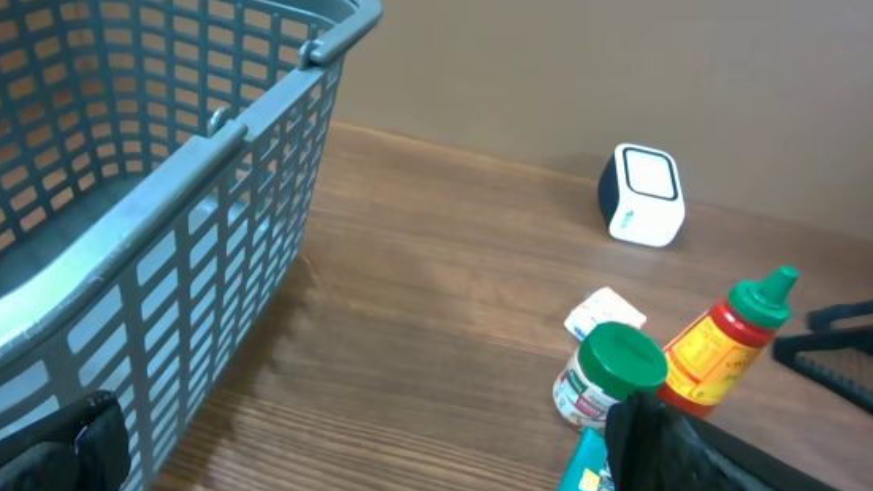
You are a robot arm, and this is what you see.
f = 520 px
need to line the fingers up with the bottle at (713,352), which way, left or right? Right
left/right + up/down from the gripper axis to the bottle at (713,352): Right: 285 millimeters; down: 205 millimeters
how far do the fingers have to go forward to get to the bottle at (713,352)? 272 millimeters
